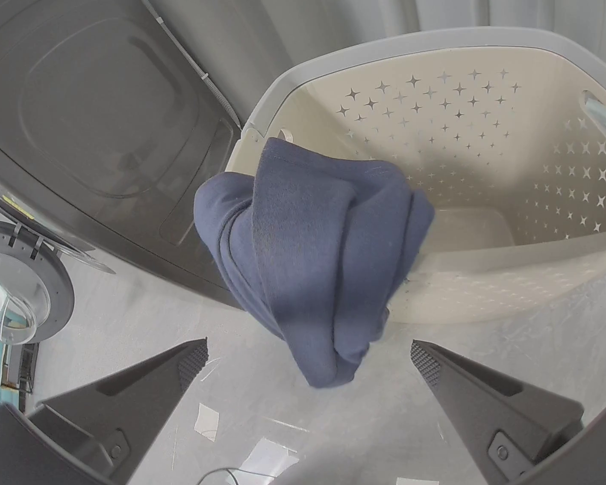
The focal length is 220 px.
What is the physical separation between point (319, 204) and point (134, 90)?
37.2 centimetres

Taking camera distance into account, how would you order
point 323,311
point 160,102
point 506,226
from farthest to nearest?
1. point 506,226
2. point 160,102
3. point 323,311

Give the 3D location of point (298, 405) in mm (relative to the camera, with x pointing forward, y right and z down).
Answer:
(378, -9, 319)

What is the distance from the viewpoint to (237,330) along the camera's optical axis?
0.512 m

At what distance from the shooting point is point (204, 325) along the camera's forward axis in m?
0.558

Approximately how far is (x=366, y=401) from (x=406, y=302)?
0.239 meters

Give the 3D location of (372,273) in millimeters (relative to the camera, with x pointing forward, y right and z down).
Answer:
(90, 29, 13)

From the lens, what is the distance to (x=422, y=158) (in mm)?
322

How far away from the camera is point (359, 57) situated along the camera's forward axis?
8.25 inches

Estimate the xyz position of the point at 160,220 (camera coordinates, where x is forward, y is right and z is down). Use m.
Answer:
(0.309, -0.222, -0.032)

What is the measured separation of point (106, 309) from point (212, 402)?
0.843 metres

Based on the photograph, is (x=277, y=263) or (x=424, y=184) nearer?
(x=277, y=263)

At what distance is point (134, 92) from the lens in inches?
9.68

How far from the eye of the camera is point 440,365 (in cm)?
7.6

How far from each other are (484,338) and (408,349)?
137 millimetres

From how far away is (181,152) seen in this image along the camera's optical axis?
1.120ft

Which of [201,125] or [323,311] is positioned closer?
[323,311]

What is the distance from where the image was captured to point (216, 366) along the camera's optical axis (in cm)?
48.9

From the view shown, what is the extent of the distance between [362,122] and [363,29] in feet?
1.088

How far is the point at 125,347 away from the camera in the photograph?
2.189ft

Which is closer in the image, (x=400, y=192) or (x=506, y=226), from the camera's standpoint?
(x=400, y=192)

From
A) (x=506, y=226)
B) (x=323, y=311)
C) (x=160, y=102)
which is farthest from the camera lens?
(x=506, y=226)

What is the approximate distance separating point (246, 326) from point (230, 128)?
0.465m
